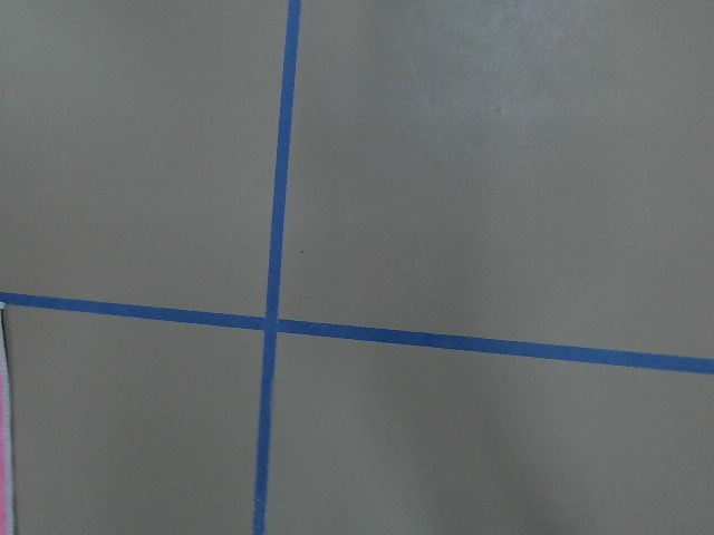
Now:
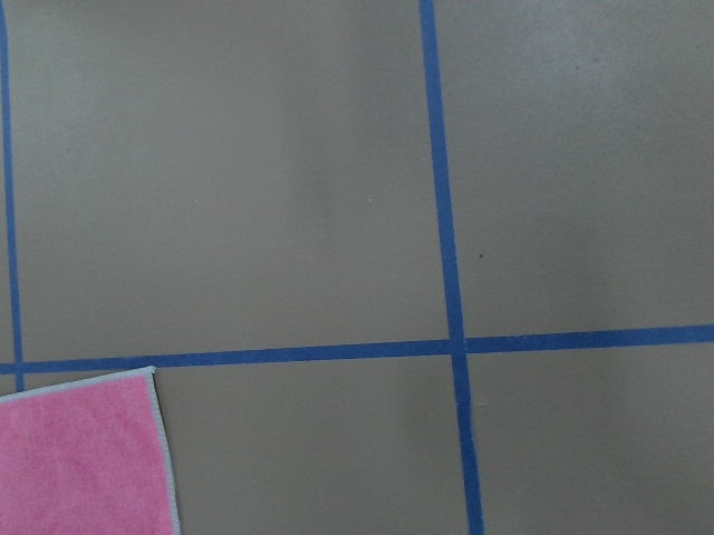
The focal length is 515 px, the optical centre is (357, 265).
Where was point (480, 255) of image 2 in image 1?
[301, 251]
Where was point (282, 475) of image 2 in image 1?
[108, 414]
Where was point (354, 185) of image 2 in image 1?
[206, 169]
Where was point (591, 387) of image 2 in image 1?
[367, 373]
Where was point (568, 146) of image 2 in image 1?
[385, 172]
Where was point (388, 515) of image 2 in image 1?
[193, 457]
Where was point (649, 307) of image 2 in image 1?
[421, 316]
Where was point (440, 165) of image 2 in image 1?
[281, 166]
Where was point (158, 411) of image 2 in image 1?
[3, 344]
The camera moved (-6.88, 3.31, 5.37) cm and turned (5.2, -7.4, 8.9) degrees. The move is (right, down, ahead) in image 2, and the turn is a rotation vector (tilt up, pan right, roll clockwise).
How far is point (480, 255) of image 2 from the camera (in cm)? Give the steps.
Same point in image 1: (301, 251)
Lens distortion: small
Without the rotation = (301, 251) rotated by (-5.2, 7.4, -8.9) degrees = (370, 301)
Disparity in x = 370 - 480 = -110 px
Pixels from centre = 370 - 357 = 13 px
Depth = (focal length · move right - pixels from centre · move ahead) / disparity = (515 · (-6.88) - 13 · 5.37) / (-110) = (-3543.2 - 69.81) / (-110) = -3613.01 / (-110) = 32.8 cm
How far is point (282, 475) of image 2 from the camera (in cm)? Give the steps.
Same point in image 1: (108, 414)
Lens distortion: small
Without the rotation = (108, 414) rotated by (-5.2, 7.4, -8.9) degrees = (207, 489)
Disparity in x = 207 - 282 = -75 px
Pixels from centre = 207 - 357 = -150 px
Depth = (focal length · move right - pixels from centre · move ahead) / disparity = (515 · (-6.88) - (-150) · 5.37) / (-75) = (-3543.2 - (-805.5)) / (-75) = -2737.7 / (-75) = 36.5 cm
